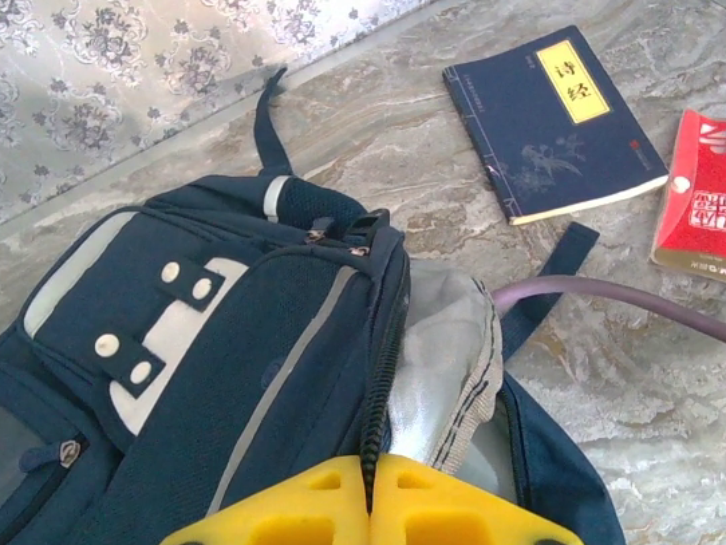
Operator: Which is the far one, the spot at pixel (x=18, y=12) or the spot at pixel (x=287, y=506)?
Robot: The farther one is the spot at pixel (x=18, y=12).
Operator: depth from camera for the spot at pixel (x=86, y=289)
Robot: About 0.351 meters from the camera.
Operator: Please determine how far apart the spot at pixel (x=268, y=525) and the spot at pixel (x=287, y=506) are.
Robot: Roughly 0.003 meters in a straight line.
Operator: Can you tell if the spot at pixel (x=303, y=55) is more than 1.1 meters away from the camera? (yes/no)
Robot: No
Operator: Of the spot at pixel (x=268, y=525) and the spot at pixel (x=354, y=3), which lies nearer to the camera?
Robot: The spot at pixel (x=268, y=525) is the nearer one.
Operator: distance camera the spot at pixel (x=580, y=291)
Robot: Looks like 0.358 meters.
